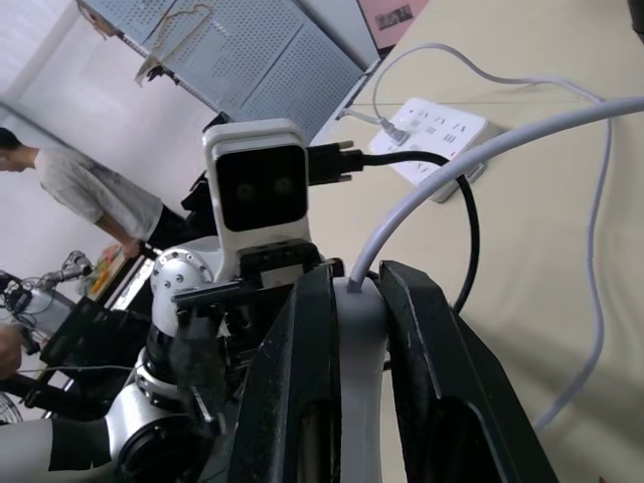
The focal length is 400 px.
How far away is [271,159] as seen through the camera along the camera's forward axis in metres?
0.170

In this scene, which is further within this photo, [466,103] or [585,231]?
[466,103]

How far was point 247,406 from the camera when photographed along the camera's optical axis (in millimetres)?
62

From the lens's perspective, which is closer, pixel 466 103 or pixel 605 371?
pixel 605 371

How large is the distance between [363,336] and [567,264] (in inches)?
8.79

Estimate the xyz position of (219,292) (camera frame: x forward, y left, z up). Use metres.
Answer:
(0.176, 0.043, -0.023)

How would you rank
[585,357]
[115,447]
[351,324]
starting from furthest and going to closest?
[115,447] → [585,357] → [351,324]

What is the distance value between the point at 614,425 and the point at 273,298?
7.04 inches

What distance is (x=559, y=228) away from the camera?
269 mm

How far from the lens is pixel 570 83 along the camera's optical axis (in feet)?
1.099

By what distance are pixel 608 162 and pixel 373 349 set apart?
0.269 m

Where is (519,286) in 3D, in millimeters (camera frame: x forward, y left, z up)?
(270, -139, -31)

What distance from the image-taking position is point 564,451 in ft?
0.663

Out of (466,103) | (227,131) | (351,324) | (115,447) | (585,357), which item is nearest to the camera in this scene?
(351,324)

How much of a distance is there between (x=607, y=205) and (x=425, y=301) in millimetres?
247

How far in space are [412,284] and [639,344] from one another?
0.196 meters

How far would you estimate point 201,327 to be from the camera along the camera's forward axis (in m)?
0.173

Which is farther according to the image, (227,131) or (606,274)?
(606,274)

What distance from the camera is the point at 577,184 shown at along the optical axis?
0.277 m

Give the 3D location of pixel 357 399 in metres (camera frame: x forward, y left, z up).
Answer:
(0.093, -0.010, -0.037)

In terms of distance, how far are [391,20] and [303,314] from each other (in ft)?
3.586

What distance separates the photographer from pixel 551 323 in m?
0.241

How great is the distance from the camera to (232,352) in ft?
0.586
